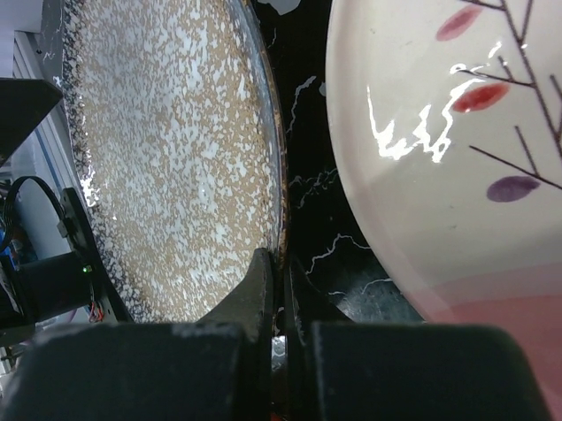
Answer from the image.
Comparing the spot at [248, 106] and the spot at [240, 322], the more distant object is the spot at [248, 106].
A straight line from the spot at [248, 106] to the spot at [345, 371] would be 4.7 in long.
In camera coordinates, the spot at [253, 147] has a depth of 5.5 in.
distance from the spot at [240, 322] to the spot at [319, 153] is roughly 3.7 in
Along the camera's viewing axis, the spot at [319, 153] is 5.9 in out.
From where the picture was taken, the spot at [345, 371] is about 1.2 in away.
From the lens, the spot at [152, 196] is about 9.2 in away.
